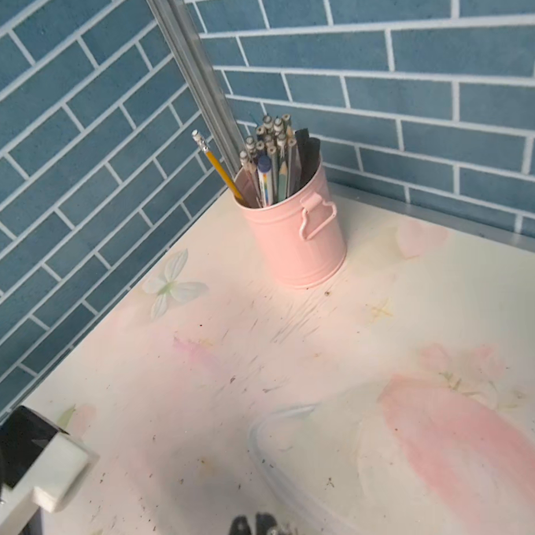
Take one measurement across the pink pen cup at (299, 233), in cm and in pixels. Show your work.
Real size: about 8.2 cm
Edges: (261, 250), (336, 217)
Size in the image = sqrt((336 - 261)^2 + (250 - 217)^2) = 82 px
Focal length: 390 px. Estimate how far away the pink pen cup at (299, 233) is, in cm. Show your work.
Distance from the camera = focal length * real size / size in the image = 390 * 8.2 / 82 = 39.0 cm
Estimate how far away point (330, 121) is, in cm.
47.0
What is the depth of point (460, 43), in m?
0.31
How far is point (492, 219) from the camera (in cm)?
40.6
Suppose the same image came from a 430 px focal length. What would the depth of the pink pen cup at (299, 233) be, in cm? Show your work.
Distance from the camera = focal length * real size / size in the image = 430 * 8.2 / 82 = 43.0 cm
